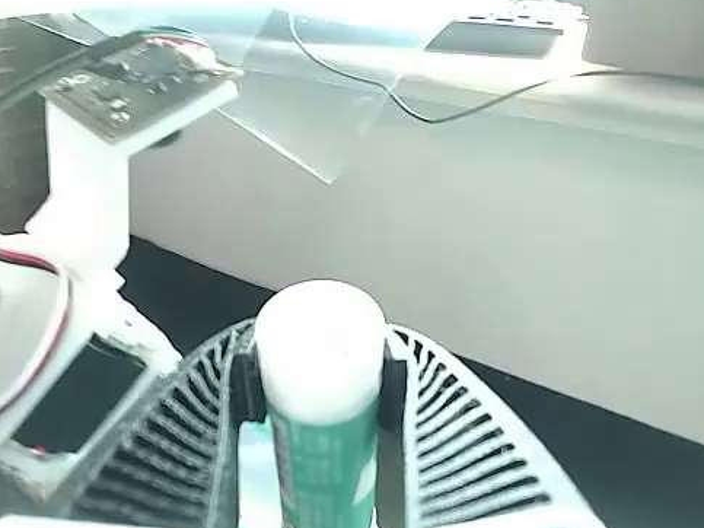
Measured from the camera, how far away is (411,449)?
0.315ft

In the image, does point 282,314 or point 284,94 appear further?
point 284,94

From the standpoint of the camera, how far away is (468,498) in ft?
0.289

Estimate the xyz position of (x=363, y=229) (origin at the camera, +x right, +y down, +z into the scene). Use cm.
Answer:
(1.0, -3.0, 57.2)

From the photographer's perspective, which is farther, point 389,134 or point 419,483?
point 389,134

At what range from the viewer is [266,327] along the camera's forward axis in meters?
0.120

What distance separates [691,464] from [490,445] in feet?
1.593

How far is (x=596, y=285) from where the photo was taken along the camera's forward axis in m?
0.486

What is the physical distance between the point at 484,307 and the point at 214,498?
1.579ft

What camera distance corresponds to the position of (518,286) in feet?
1.723

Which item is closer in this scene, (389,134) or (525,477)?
(525,477)

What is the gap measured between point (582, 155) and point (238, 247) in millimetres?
364

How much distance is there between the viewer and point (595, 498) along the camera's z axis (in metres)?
0.488

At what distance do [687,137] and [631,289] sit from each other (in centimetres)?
13.0

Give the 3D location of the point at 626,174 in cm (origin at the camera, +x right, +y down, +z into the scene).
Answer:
(17.4, -5.7, 42.3)

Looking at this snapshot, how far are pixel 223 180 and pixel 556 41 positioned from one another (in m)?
0.337

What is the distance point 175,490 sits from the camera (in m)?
0.089

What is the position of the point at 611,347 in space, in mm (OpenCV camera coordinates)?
(195, 62, 507)

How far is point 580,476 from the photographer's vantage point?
1.662 feet

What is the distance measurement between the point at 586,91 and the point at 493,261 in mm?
174

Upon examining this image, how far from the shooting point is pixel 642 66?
1.245 ft
